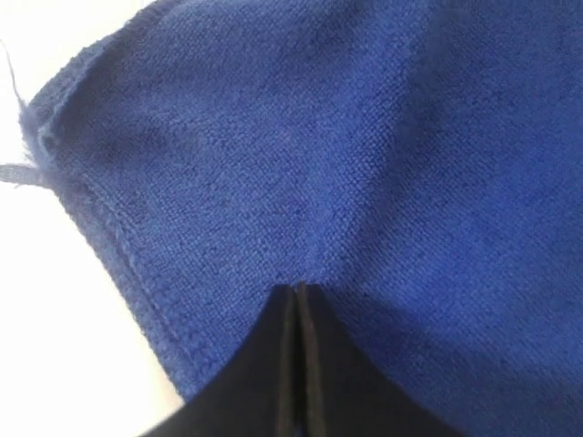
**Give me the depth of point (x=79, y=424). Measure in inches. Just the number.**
5.3

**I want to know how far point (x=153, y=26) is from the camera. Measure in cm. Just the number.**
13.2

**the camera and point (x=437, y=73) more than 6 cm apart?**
Yes

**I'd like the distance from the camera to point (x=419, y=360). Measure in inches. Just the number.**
4.5

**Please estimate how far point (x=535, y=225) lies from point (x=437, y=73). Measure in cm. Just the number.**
4.8

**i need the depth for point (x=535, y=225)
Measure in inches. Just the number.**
4.7

